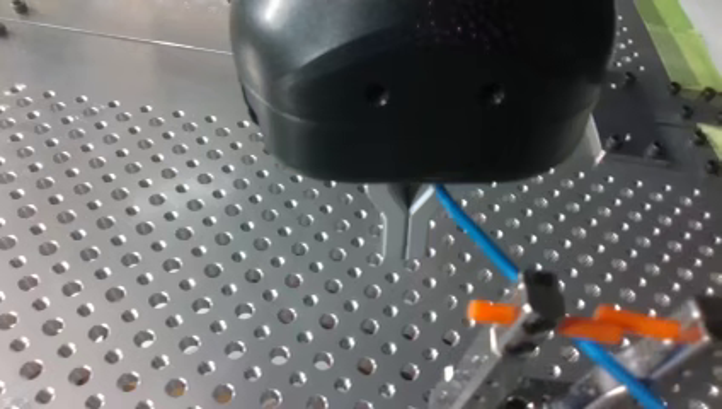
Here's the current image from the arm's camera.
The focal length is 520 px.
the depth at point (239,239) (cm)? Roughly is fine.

approx. 27cm

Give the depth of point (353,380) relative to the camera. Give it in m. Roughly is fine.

approx. 0.23m

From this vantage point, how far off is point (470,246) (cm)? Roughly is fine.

approx. 29cm

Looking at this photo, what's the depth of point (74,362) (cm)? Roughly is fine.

approx. 22cm

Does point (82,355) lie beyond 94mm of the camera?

yes

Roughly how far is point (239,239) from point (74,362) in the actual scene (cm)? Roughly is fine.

approx. 9cm

